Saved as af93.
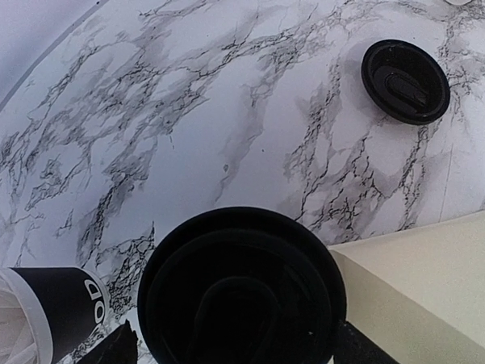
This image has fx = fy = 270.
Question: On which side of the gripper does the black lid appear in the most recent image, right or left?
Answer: Right.

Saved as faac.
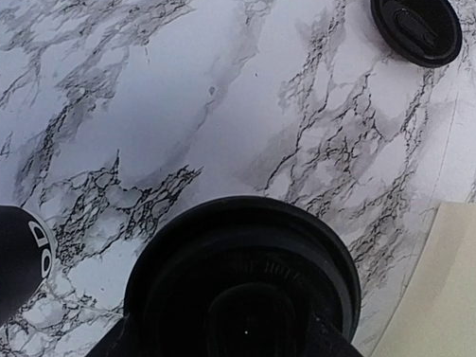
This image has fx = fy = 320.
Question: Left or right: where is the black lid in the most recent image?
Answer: Right.

